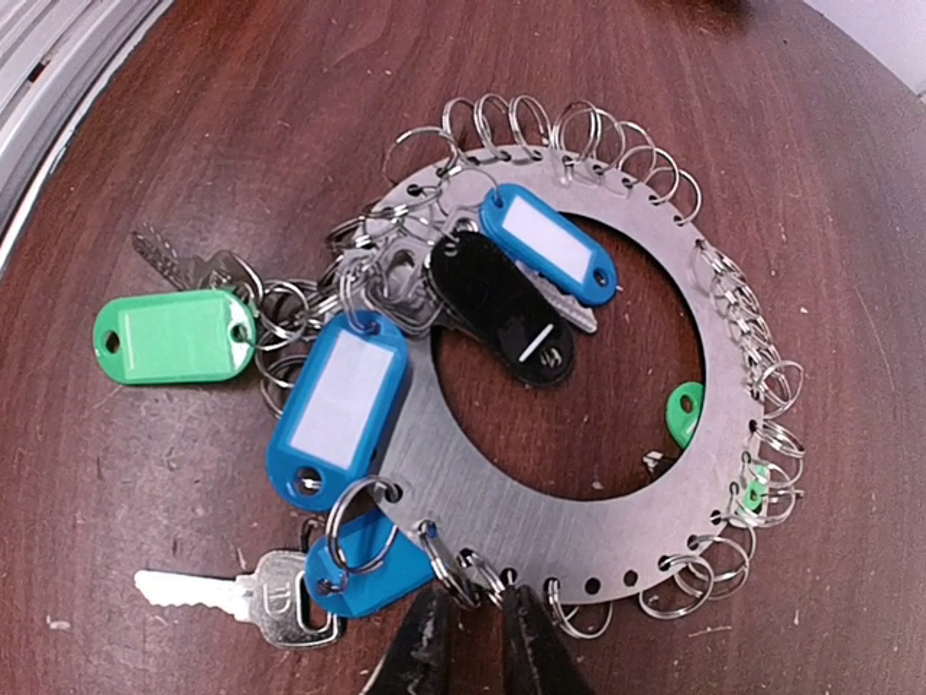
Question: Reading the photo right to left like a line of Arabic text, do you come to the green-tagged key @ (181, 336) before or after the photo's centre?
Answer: after

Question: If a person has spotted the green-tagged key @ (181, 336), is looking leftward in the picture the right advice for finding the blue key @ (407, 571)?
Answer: no

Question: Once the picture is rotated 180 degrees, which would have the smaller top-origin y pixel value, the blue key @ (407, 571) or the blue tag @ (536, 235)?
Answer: the blue key

